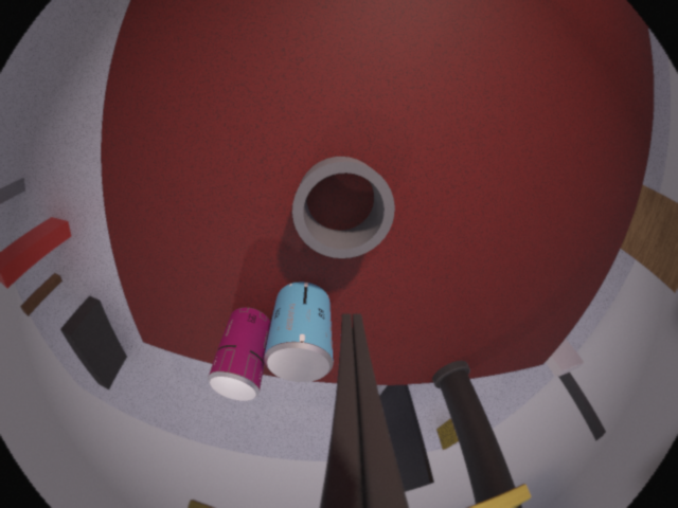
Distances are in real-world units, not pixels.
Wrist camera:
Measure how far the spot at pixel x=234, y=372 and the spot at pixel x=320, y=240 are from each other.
17.5 centimetres

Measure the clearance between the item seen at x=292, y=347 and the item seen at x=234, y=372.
2.4 centimetres

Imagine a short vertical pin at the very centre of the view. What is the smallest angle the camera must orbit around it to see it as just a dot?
29°

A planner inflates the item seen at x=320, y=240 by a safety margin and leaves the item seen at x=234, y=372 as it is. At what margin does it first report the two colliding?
14.8 centimetres

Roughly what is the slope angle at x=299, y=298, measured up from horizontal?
90°

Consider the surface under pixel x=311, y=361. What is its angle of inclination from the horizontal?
0°

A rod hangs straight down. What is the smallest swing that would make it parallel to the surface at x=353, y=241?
1°

